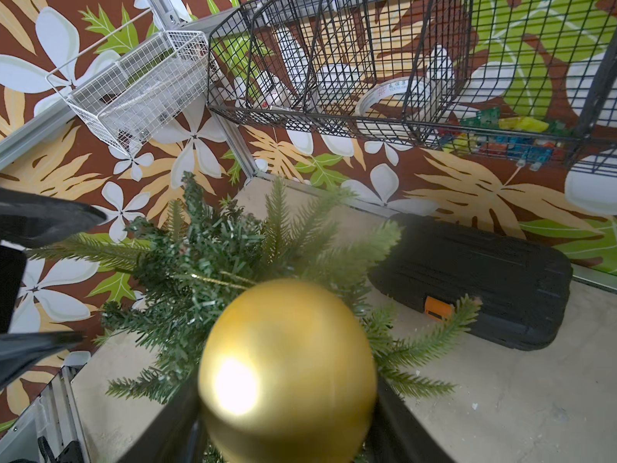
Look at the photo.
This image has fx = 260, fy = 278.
Prompt: Fingertips to the gold ball located at x=287, y=369, what's the distance? A rough figure will do.
Response: Around 0.03 metres

